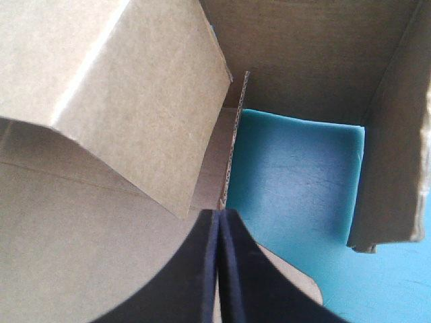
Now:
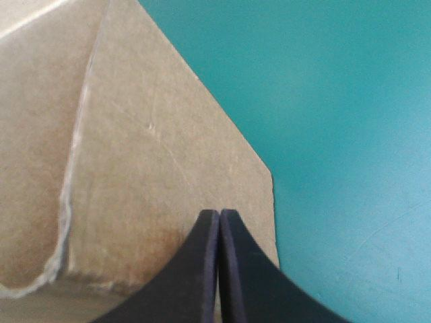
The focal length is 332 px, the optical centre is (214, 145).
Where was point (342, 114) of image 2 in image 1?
hidden
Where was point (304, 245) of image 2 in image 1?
[289, 159]
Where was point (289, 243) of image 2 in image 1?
[278, 160]
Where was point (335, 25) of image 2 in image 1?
out of view
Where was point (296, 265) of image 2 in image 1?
[287, 174]
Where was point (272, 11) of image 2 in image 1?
out of view
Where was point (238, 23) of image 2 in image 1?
out of view
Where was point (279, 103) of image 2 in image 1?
hidden
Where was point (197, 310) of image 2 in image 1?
on the gripper
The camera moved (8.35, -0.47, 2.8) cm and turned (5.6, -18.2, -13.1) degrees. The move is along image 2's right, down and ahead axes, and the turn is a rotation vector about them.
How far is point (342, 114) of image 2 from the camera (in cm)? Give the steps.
Match in image 1: hidden, so can't triangulate
Depth by eye ≈ 25.2 cm
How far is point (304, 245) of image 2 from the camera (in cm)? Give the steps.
Match in image 1: (289, 159)
Lens distortion: small
Without the rotation = (289, 159) rotated by (-5.6, 18.2, 13.1) degrees = (403, 228)
Shift in x = 403 - 304 = 99 px
Pixels from centre = 403 - 214 = 189 px
Depth = (focal length · move right - pixels from centre · move ahead) / shift = (332 · 8.35 - 189 · 2.8) / 99 = (2772.2 - 529.2) / 99 = 2243 / 99 = 22.7 cm
